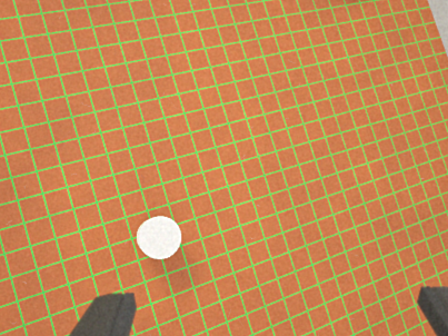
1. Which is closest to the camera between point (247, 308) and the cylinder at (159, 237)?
The cylinder at (159, 237), I think.
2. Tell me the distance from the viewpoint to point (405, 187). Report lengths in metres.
Point (405, 187) sits about 0.420 metres away.
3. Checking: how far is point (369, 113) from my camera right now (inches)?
That's 16.7 inches.
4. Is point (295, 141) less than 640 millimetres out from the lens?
yes
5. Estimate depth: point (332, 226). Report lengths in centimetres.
Its depth is about 39.0 centimetres.
